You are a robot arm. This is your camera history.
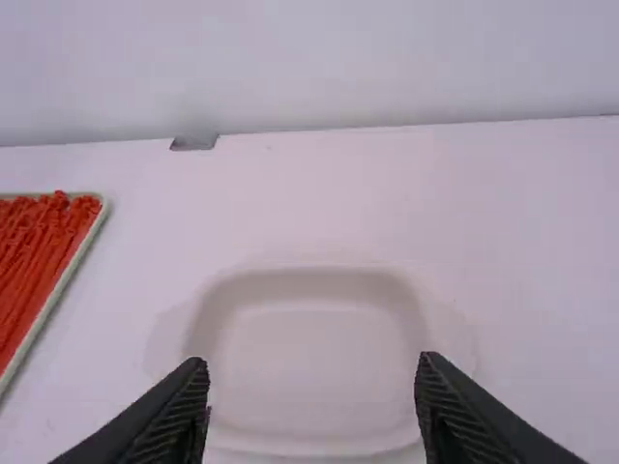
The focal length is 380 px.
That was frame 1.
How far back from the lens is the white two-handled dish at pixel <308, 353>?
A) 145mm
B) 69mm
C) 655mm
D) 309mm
D) 309mm
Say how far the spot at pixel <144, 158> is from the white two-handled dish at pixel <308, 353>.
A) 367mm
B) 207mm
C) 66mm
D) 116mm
A) 367mm
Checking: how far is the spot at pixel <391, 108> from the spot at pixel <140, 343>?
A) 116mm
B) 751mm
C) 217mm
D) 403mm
D) 403mm
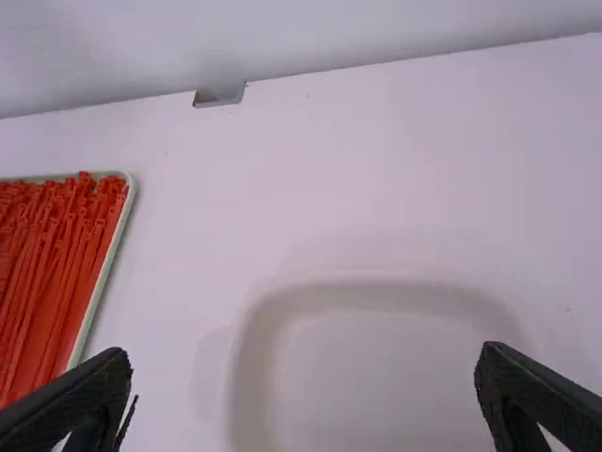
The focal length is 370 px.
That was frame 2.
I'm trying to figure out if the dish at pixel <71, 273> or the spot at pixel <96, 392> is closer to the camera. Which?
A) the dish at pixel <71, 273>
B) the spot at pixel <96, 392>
B) the spot at pixel <96, 392>
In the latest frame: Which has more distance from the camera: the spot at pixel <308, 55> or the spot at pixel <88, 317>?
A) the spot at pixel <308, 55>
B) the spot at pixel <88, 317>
A) the spot at pixel <308, 55>
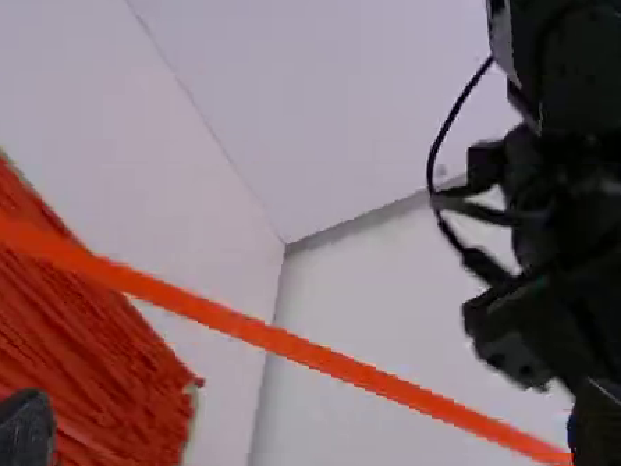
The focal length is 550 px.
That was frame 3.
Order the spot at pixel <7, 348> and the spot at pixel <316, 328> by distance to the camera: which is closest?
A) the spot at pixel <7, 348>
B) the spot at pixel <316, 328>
A) the spot at pixel <7, 348>
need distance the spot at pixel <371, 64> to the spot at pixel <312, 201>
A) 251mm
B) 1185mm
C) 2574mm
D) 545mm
A) 251mm
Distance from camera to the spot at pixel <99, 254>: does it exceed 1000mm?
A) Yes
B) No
B) No
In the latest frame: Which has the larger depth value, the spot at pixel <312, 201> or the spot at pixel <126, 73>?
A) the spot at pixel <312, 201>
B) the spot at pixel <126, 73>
A) the spot at pixel <312, 201>
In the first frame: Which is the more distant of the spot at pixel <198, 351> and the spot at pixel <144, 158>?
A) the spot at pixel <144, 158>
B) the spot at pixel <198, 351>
A) the spot at pixel <144, 158>
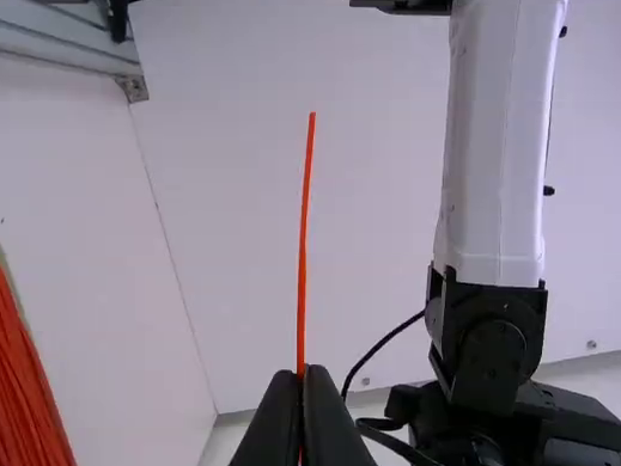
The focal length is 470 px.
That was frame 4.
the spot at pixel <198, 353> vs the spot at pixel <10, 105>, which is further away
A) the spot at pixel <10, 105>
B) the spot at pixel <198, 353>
B) the spot at pixel <198, 353>
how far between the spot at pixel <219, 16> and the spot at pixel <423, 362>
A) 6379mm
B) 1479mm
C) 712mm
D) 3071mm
C) 712mm
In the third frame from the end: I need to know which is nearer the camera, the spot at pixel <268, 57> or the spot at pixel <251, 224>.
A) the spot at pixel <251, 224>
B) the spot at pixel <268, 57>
A) the spot at pixel <251, 224>
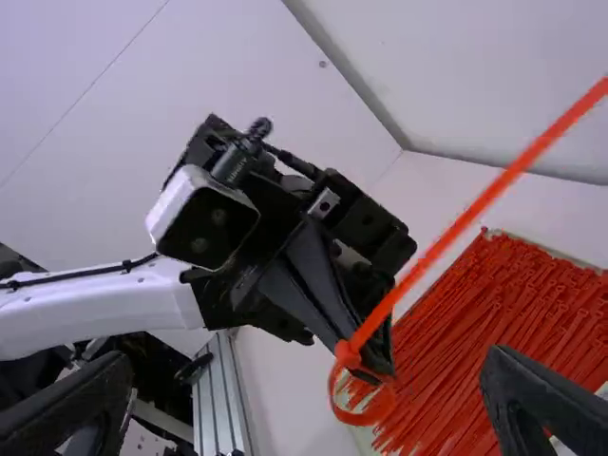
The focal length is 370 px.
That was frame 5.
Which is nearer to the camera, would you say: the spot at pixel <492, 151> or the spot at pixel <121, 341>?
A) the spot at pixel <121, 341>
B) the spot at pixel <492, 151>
B) the spot at pixel <492, 151>
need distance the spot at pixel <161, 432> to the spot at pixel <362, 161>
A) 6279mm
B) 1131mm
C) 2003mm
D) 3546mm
B) 1131mm
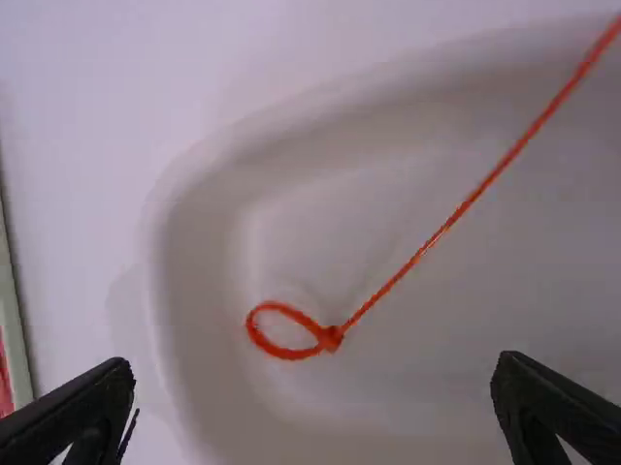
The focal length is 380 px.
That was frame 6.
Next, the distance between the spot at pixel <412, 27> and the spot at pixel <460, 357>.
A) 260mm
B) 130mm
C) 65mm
B) 130mm
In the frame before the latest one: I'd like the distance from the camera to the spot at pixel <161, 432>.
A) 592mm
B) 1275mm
B) 1275mm
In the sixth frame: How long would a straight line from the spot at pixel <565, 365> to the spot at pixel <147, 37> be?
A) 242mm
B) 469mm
A) 242mm
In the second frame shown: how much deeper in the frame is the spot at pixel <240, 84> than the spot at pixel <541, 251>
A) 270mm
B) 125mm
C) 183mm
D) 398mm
C) 183mm
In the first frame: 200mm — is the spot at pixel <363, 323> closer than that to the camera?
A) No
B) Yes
A) No
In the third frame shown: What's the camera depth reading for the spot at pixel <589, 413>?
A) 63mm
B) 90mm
B) 90mm
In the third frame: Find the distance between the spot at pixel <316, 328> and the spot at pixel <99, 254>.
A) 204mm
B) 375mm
B) 375mm
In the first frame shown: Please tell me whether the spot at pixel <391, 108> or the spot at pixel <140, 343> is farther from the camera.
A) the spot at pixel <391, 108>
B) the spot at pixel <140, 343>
A) the spot at pixel <391, 108>
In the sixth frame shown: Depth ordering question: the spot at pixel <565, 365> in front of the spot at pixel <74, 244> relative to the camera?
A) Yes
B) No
A) Yes
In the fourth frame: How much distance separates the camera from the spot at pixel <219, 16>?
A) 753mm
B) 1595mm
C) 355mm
A) 753mm
